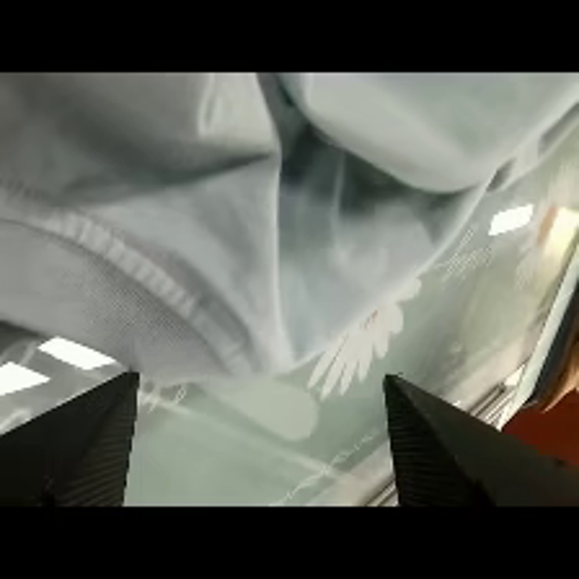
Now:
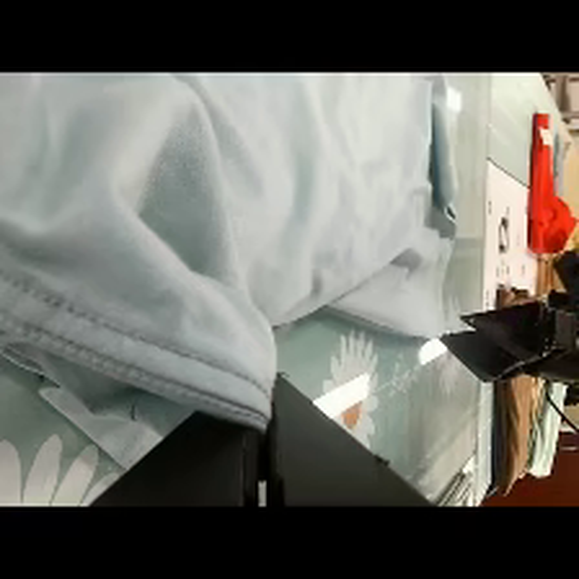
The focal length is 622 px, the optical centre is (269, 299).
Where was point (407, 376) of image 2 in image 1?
[473, 258]
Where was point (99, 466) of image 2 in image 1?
out of view
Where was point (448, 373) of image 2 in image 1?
[531, 260]
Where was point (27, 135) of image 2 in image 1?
out of view
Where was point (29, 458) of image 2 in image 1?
out of view
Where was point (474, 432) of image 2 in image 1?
[537, 335]
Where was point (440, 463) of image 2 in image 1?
[484, 369]
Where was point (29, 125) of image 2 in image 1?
out of view
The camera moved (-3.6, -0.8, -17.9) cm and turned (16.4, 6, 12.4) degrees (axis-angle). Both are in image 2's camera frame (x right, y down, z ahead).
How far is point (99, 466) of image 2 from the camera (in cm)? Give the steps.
Same point in image 1: out of view, so can't triangulate
Estimated depth ~ 26.2 cm
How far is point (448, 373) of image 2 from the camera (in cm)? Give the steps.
Same point in image 1: (531, 260)
Lens distortion: small
Corrected for the turn = (531, 260) rotated by (-16.4, -6, -12.4) degrees = (465, 389)
Disparity in x = 465 - 448 = 17 px
Pixels from centre = 465 - 269 = 196 px
Depth = (focal length * move right - pixels from centre * move ahead) / disparity = (622 * (-3.6) - 196 * (-17.9)) / 17 = (-2239.2 - (-3508.4)) / 17 = 1269.2 / 17 = 74.7 cm
